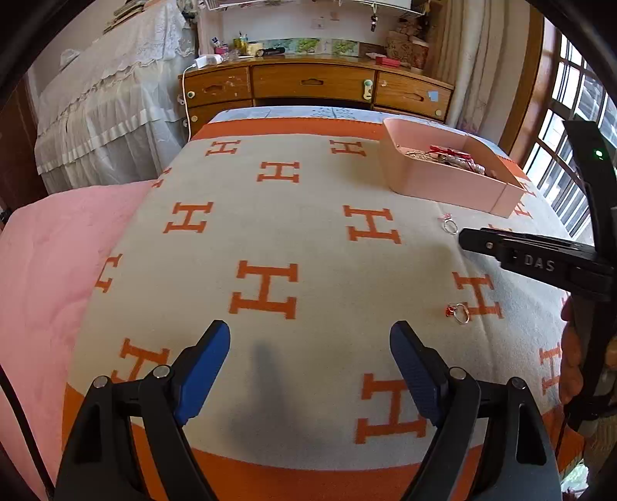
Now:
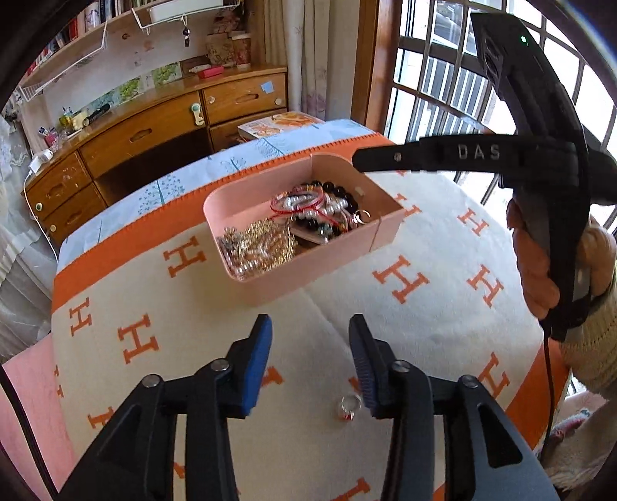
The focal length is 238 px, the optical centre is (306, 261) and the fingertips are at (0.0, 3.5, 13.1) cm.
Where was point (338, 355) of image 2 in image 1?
[452, 259]
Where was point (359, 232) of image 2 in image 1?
[491, 181]
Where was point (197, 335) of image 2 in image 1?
[340, 187]
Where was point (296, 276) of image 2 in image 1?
[437, 187]
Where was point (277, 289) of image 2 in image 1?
[420, 190]
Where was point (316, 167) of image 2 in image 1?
[467, 144]
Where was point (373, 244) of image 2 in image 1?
[493, 208]
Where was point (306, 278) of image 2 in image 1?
[442, 197]
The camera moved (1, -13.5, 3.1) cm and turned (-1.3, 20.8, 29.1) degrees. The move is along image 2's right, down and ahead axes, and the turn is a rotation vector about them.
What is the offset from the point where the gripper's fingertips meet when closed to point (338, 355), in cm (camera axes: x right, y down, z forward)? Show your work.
Match in image 1: (452, 259)
Lens distortion: too large to triangulate
Depth by eye ≈ 18.6 cm
Right of the camera ≈ 2.6 cm
Down from the camera ≈ 7.8 cm
Offset = (right, down, depth) - fingertips = (2.6, 7.8, 18.6) - (0.0, 3.5, 13.1) = (2.6, 4.3, 5.5) cm
Between the fingers? no
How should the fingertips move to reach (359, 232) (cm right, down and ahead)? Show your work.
Match in image 1: (491, 181)
Lens distortion: too large to triangulate
Depth by eye ≈ 20.6 cm
Right of the camera = (x - centre x) · depth / focal length = (359 - 306) · 20.6 / 238 = 4.6 cm
Down from the camera = (y - centre y) · depth / focal length = (232 - 261) · 20.6 / 238 = -2.5 cm
Offset = (right, down, depth) - fingertips = (4.6, -2.5, 20.6) - (0.0, 3.5, 13.1) = (4.6, -6.0, 7.5) cm
Between the fingers? no
